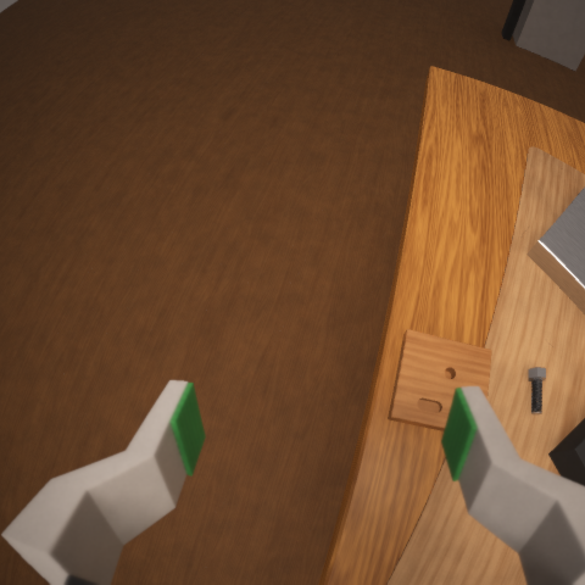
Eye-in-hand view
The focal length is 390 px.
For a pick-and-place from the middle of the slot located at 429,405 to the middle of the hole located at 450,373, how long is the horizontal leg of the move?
1 in
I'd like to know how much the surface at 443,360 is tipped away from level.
0 deg
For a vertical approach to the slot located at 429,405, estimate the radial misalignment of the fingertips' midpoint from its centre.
3 in
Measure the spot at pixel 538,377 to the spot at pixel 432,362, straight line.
3 in
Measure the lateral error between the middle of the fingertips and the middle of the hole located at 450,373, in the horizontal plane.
4 in
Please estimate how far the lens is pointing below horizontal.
63 deg
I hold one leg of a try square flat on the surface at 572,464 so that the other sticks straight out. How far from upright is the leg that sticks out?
90 deg
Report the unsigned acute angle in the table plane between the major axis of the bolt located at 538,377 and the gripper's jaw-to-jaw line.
81 deg
